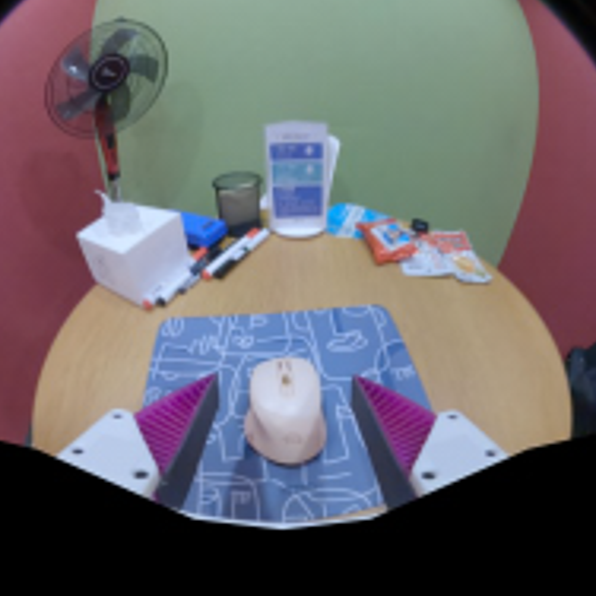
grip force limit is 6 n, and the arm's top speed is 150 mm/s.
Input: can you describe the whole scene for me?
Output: a round wooden table has a pale computer mouse on a blue patterned mat, with the open gripper jaws on either side of it. further back are a white tissue box, some markers, a dark mesh cup, a white stand with a blue printed panel and a few snack-like packets. there's a fan at the left, in front of green and red walls.
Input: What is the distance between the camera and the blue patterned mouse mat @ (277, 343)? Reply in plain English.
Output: Along the camera's viewing axis, the blue patterned mouse mat @ (277, 343) is 31.8 centimetres out.
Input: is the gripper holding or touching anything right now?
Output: no, nothing
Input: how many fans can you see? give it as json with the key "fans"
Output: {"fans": 1}
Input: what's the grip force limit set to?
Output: 6 n
